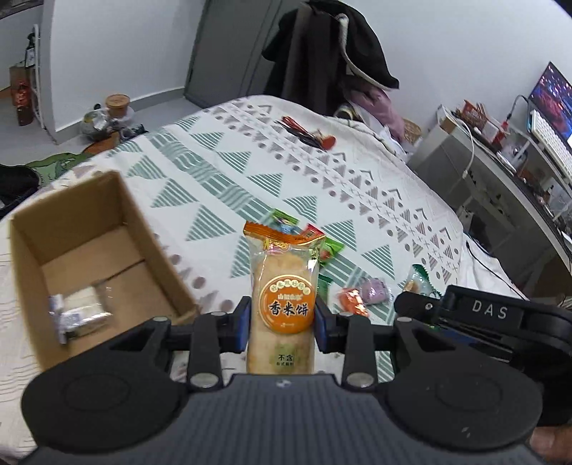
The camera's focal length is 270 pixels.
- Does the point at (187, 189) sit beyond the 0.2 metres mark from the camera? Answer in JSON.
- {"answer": true}
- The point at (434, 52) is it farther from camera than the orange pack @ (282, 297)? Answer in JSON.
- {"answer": true}
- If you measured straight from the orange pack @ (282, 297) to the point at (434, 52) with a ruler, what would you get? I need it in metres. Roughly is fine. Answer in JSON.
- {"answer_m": 1.19}
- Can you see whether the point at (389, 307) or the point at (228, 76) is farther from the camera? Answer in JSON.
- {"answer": "point at (228, 76)"}
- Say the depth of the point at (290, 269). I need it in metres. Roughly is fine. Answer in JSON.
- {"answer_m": 0.13}
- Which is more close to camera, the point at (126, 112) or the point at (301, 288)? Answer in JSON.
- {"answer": "point at (301, 288)"}
